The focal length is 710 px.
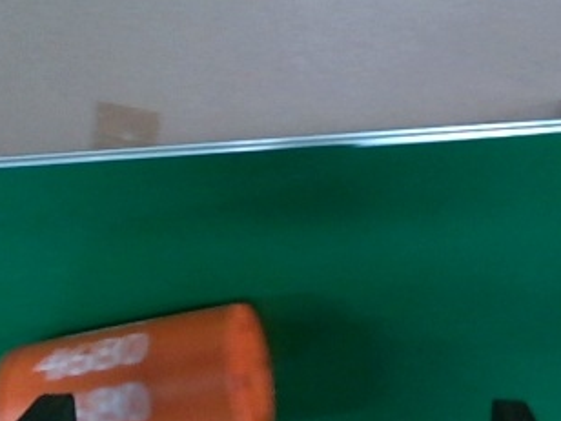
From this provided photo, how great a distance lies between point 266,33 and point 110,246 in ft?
0.367

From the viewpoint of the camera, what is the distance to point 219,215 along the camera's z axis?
0.242 metres

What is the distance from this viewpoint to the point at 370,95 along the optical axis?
296 mm

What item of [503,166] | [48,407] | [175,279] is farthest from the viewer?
[175,279]

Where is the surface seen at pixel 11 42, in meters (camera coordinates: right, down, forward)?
(-0.116, -0.073, 0.309)

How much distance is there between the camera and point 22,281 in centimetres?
25.5

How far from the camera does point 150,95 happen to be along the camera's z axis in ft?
1.009

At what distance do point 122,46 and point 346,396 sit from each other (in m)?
0.171

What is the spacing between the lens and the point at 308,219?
238 mm

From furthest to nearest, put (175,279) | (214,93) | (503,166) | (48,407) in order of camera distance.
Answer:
(214,93) > (175,279) > (503,166) > (48,407)

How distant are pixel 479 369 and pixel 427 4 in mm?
146

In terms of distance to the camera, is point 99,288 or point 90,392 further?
point 99,288

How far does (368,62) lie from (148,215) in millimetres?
115

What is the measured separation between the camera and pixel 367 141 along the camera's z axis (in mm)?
231

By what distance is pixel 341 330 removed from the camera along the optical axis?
24.7 cm

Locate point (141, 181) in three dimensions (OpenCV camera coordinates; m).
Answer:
(-0.047, -0.010, 0.242)

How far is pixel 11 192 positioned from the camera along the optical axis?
248 millimetres

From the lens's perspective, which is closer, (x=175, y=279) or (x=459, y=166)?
(x=459, y=166)

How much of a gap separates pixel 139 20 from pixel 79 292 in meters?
0.119

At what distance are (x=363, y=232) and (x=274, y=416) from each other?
7.5 centimetres

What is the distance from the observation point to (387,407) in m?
0.252

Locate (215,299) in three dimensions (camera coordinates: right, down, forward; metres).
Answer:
(-0.022, 0.030, 0.249)
